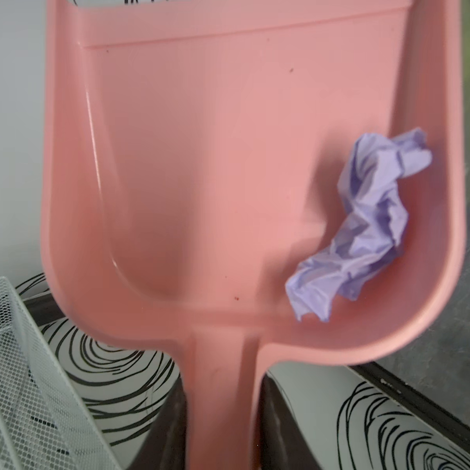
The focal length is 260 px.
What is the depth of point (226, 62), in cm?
10.6
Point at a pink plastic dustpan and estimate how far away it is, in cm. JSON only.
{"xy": [211, 103], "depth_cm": 10.8}
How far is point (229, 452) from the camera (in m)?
0.075
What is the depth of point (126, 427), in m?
0.315
